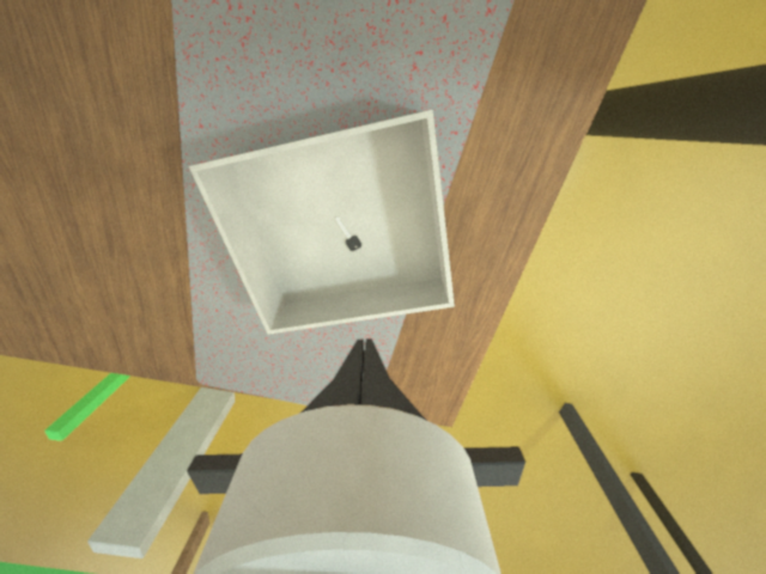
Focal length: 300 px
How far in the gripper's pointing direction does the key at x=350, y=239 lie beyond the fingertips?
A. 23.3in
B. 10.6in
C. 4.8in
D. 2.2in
B.

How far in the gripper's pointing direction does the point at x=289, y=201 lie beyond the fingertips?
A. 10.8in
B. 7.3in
A.

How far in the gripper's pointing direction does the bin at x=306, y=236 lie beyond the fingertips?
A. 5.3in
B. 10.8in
B.

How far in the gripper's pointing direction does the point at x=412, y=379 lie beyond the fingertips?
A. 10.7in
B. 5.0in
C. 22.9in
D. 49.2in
A.

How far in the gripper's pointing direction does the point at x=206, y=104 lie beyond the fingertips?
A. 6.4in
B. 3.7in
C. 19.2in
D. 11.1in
D.

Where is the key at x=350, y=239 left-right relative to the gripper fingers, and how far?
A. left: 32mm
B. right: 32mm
A.

